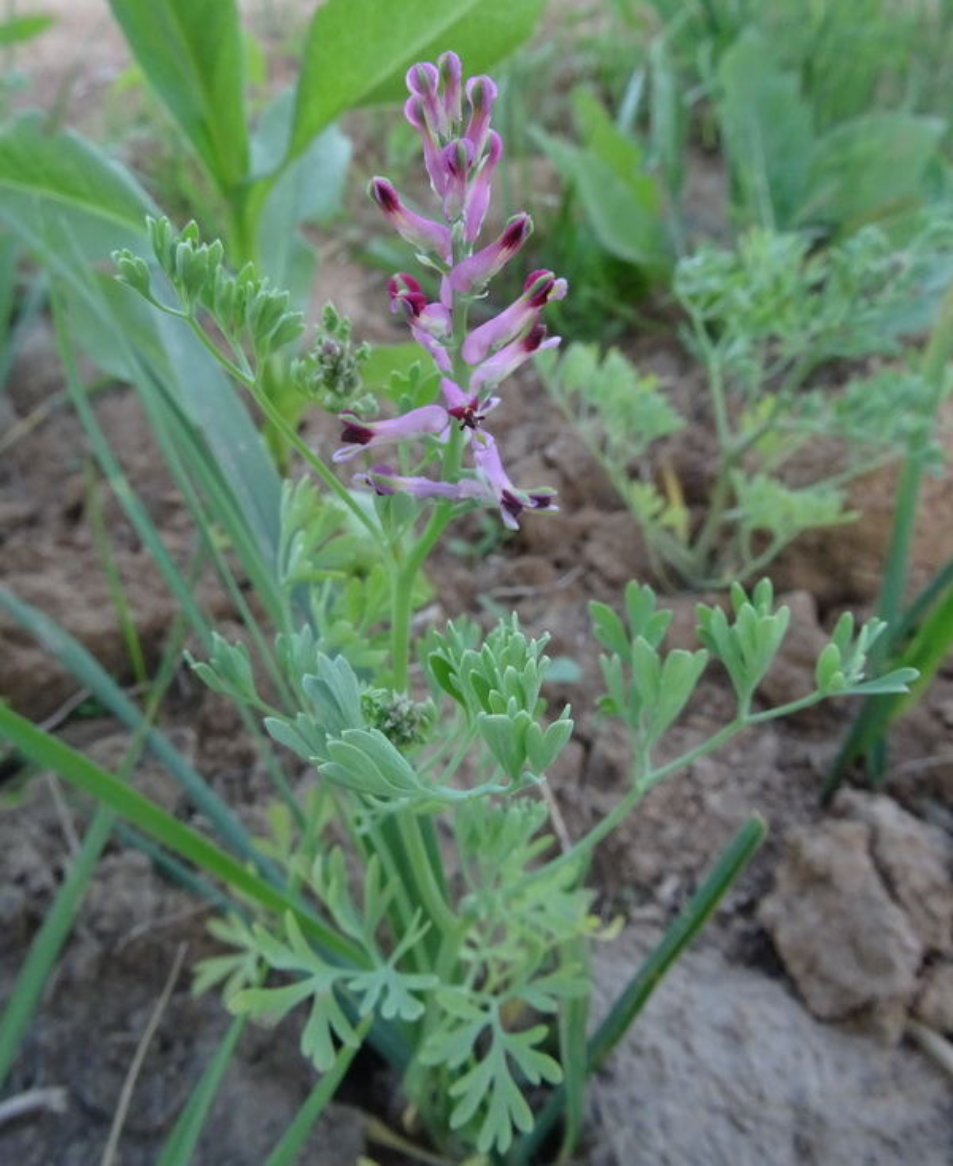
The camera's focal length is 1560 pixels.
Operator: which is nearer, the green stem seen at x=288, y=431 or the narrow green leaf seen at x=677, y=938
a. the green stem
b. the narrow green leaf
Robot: a.
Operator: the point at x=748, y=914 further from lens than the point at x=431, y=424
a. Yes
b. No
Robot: a.
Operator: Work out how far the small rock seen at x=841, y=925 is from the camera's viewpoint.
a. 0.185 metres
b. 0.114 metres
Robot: a.
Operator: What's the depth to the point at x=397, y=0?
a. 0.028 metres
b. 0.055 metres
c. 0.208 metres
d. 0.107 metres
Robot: c.
